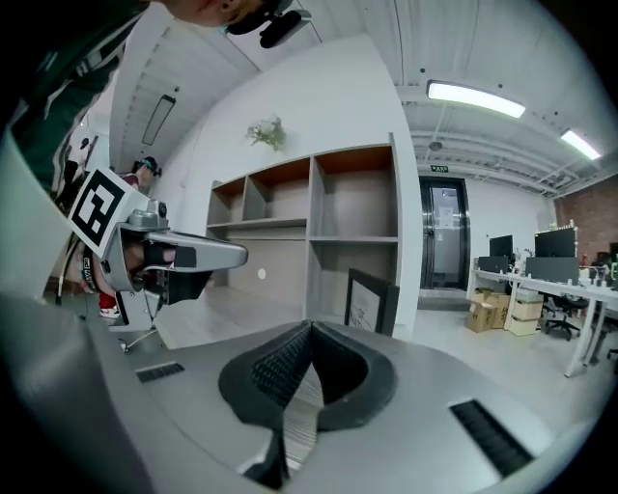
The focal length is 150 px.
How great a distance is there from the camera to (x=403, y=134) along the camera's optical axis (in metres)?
0.630

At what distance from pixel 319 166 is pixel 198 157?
2.161 meters

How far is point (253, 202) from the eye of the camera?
0.962 metres

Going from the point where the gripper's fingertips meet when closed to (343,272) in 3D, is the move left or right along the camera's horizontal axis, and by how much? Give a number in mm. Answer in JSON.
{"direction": "right", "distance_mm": 182}

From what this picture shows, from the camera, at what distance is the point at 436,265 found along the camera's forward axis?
3497 mm

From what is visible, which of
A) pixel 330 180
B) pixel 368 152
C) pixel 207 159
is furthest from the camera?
pixel 207 159

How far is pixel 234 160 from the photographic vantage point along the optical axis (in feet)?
4.016

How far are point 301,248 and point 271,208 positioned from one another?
1.245ft

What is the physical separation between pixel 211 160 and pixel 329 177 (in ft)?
5.285

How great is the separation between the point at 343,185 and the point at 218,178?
1334 mm

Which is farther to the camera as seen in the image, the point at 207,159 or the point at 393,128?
the point at 207,159

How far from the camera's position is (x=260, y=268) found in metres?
1.041

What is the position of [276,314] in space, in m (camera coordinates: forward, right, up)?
(0.775, -0.200, -0.380)

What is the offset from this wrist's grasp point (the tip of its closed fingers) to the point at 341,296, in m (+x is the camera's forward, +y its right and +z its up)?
(0.692, 0.174, -0.229)

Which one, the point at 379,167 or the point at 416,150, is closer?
the point at 379,167

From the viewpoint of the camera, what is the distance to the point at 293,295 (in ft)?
3.049

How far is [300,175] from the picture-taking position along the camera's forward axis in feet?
2.849

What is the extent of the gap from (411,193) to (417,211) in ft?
0.334

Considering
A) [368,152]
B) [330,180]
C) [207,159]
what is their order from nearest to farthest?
[368,152]
[330,180]
[207,159]

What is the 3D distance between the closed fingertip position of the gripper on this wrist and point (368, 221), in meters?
0.746

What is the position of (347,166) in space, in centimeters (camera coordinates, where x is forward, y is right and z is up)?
(74.4, 19.6, 45.2)

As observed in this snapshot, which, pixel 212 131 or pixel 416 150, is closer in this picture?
pixel 212 131

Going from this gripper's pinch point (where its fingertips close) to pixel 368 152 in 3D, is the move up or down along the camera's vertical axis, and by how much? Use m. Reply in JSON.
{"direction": "up", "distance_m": 0.514}

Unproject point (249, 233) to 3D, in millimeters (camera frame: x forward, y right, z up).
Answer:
(1087, -487, 111)

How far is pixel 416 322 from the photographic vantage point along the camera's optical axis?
2.350 m

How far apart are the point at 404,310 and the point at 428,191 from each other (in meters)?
4.730

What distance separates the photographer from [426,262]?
11.880 ft
